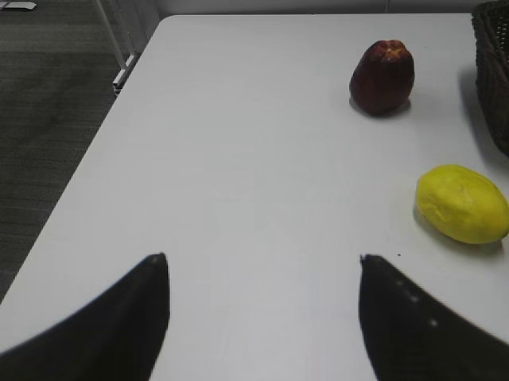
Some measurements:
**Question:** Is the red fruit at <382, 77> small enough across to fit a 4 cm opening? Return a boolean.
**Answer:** False

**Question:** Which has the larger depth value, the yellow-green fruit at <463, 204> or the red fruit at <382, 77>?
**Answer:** The red fruit

